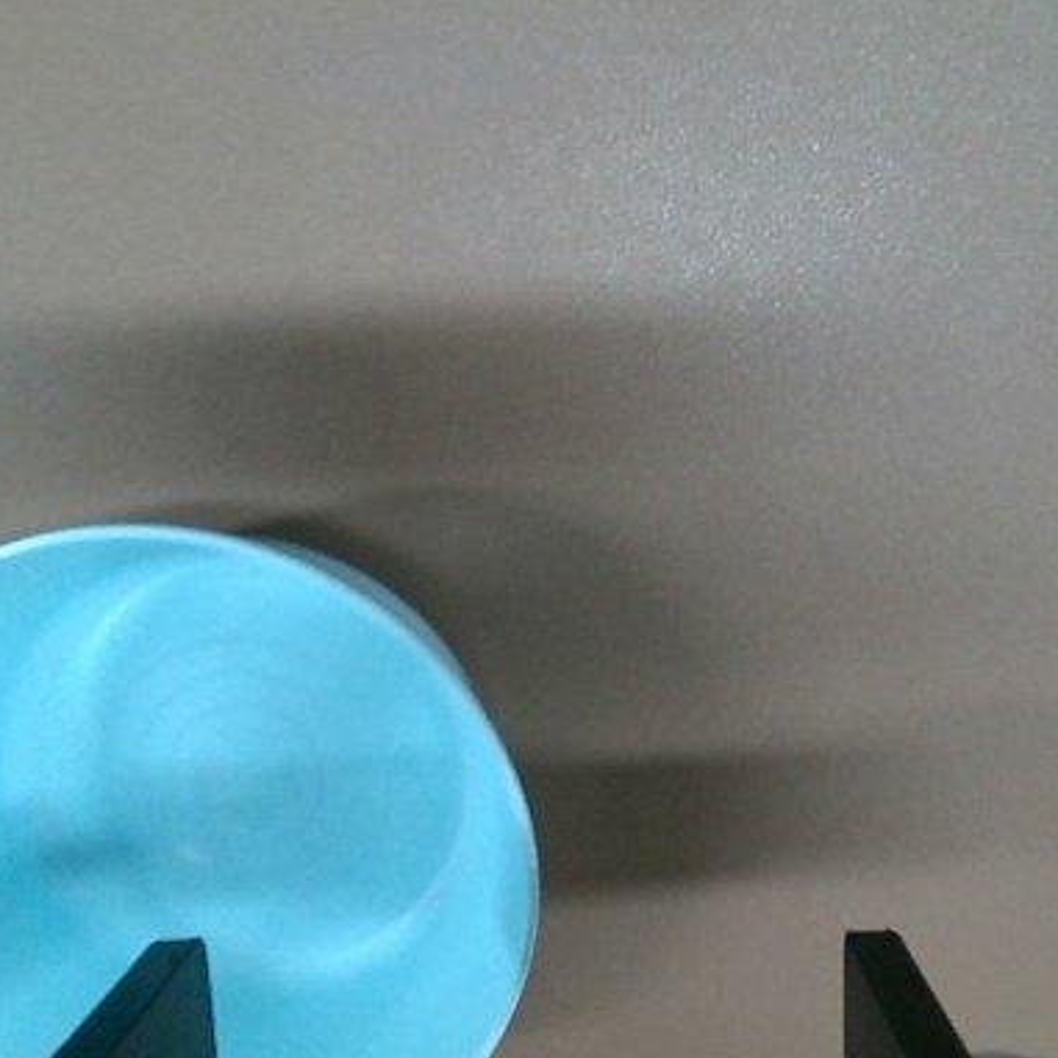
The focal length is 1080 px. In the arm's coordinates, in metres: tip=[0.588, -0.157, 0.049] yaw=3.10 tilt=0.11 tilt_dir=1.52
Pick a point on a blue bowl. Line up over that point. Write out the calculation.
Blue bowl: pixel (109, 742)
Going straight down, the gripper lands at: (536, 899)
Error right in the picture ≈ -0.084 m
Error up in the picture ≈ 0.018 m
Picture right, in the arm's axes = (cos(yaw), sin(yaw)) = (cos(3.10), sin(3.10)) = (-0.999, 0.042)
Picture up, in the arm's axes = (-sin(yaw), cos(yaw)) = (-0.042, -0.999)
Move = error right × picture right + error up × picture up = -0.084 × (-0.999, 0.042) + 0.018 × (-0.042, -0.999) = (0.083, -0.022) m
Target = tip + move = (0.588, -0.157) + (0.083, -0.022) = (0.671, -0.179) m
Distance to move = √(0.083² + (-0.022)²) = 0.086 m
Lined up before the move (within 0.02 m)? 0.086 ≥ 0.02, so no
